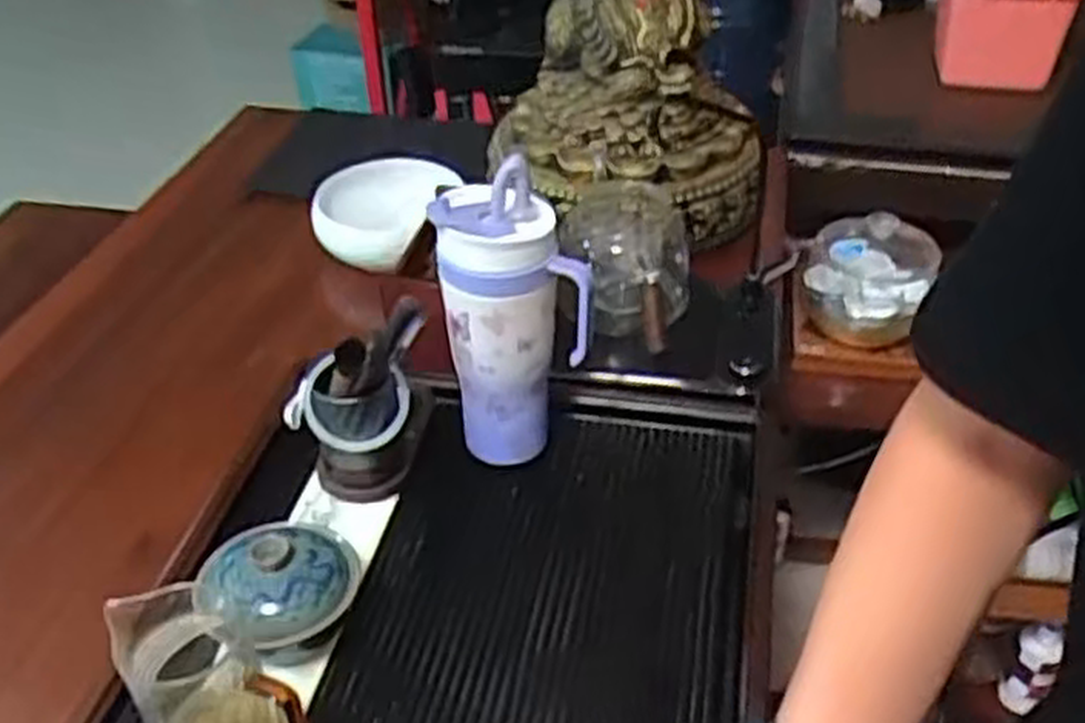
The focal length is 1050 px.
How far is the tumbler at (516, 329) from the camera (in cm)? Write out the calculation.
Edge pixels: (495, 173), (543, 452)
True size ≈ 24.7 cm
Size in pixels = √((543 - 495)² + (452 - 173)²) = 283 px
Distance = focal length · true size / size in pixels = 1050 · 24.7 / 283 = 91.6 cm
